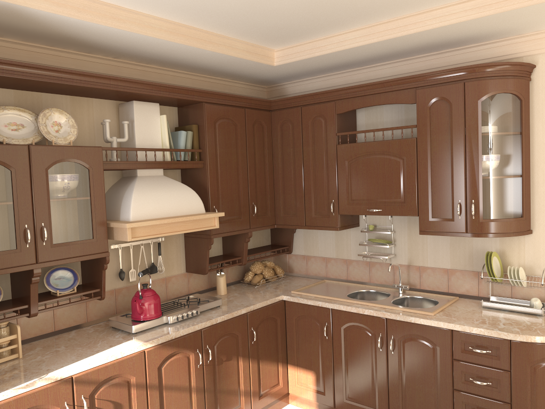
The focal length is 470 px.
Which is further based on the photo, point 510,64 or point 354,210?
point 354,210

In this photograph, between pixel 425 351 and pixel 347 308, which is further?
pixel 347 308

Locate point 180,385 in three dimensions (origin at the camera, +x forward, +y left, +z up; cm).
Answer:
(273, 53, -105)

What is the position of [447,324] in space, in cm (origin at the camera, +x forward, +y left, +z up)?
(269, -100, -68)

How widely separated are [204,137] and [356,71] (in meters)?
1.28

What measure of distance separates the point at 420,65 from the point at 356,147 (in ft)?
2.33

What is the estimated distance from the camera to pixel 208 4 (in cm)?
242

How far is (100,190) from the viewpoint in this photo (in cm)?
266

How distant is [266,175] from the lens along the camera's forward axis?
377 cm

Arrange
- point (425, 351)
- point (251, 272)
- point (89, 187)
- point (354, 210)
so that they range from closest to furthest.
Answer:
1. point (89, 187)
2. point (425, 351)
3. point (354, 210)
4. point (251, 272)

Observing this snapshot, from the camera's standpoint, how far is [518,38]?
9.41 feet

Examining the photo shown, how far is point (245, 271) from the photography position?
4.01 m

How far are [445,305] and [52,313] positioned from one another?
7.83 ft

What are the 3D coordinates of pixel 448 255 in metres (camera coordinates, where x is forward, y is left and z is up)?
(3.26, -1.22, -0.35)

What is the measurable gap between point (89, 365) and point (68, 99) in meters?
1.54

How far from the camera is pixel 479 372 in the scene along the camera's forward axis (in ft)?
8.53

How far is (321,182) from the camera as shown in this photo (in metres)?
3.54

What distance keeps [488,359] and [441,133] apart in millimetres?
1343

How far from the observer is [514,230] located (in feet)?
9.23

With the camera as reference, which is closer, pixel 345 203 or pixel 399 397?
pixel 399 397

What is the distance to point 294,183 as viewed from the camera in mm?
3710

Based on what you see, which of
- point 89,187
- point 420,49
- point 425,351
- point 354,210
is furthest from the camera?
point 354,210

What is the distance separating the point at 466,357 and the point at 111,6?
105 inches
